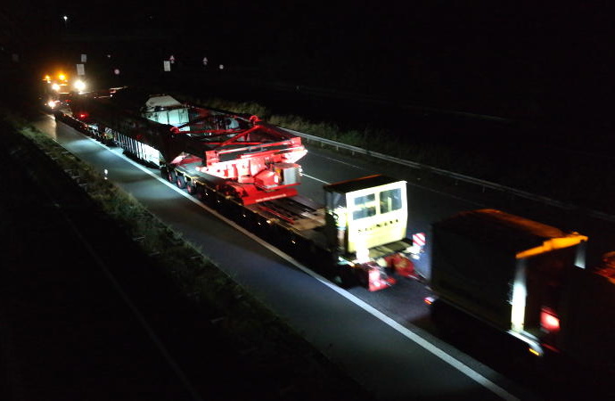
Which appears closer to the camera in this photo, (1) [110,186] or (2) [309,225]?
(2) [309,225]

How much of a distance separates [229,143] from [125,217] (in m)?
4.33

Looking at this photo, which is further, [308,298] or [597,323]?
[308,298]

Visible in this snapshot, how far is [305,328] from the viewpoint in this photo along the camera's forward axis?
10.9m

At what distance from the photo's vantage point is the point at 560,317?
8.29 metres

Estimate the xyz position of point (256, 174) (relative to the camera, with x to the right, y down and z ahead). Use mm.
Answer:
(-1706, -875, 17984)

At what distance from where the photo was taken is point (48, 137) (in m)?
30.7

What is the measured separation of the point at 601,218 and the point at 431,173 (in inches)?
253

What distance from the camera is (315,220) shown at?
14773 mm

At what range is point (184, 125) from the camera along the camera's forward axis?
21141 millimetres

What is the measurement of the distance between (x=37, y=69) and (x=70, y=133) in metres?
44.2

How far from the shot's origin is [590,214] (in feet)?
50.6

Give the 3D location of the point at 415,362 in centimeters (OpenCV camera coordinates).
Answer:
(193, 289, 965)

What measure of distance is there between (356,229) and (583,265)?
4644mm

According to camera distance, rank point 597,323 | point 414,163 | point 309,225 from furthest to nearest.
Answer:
point 414,163
point 309,225
point 597,323

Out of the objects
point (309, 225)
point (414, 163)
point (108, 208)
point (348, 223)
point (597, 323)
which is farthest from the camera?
point (414, 163)

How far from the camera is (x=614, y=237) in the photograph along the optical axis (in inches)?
559

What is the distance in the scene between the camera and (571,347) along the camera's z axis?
26.5 ft

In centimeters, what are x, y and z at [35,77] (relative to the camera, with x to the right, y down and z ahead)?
(-3461, -1569, 6869)

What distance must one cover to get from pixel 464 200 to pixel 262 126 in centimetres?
750

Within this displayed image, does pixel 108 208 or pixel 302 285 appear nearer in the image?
pixel 302 285

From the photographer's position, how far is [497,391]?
8.76 meters

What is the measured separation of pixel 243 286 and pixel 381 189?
3.87m
